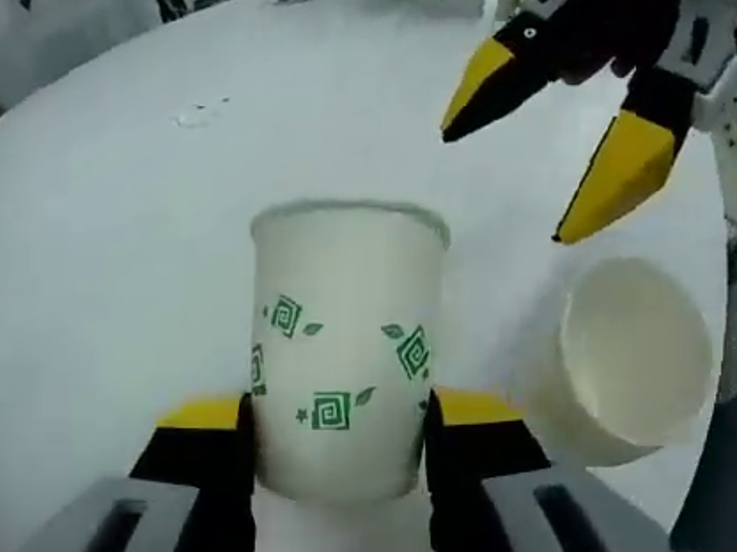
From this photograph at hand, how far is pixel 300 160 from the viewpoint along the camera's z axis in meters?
0.335

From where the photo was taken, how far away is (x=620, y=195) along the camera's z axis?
0.302ft

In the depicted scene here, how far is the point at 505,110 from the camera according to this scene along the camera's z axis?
14.7cm

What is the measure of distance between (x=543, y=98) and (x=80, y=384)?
570 mm

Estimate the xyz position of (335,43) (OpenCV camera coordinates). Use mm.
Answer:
(-47, -370, 515)

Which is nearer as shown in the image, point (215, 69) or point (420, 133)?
point (420, 133)

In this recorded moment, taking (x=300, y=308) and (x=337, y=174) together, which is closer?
(x=300, y=308)

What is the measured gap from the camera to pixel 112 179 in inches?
12.90

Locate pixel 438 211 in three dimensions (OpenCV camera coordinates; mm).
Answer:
(56, -51, 294)

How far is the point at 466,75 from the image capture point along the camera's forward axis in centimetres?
14.1

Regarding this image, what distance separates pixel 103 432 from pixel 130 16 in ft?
3.165

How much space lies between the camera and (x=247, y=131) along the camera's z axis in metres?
0.366

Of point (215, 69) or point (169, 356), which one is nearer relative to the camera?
point (169, 356)

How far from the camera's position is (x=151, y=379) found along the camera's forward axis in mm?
211

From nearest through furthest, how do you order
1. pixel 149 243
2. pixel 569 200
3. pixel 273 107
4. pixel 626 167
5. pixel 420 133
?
pixel 626 167 < pixel 149 243 < pixel 569 200 < pixel 420 133 < pixel 273 107

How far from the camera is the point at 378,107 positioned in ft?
1.276

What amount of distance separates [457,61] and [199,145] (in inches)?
14.90

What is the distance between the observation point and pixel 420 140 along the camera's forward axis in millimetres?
350

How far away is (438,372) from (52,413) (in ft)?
0.888

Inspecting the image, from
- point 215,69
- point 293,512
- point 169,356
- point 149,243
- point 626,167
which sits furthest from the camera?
point 215,69

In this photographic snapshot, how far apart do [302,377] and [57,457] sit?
231mm

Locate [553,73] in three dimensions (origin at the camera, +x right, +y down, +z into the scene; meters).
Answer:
(0.087, -0.087, 0.136)

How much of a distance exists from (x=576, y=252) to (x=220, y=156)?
13.41 inches
